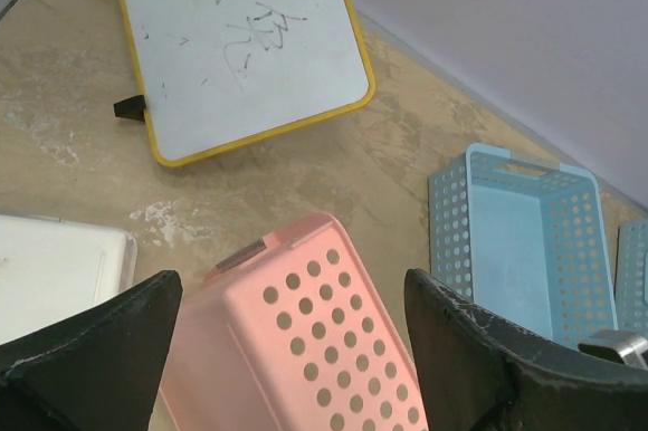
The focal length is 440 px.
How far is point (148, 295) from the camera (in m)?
0.12
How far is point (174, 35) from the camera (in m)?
0.41
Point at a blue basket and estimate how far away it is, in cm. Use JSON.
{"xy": [518, 243], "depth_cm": 57.7}
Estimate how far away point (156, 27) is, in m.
0.41
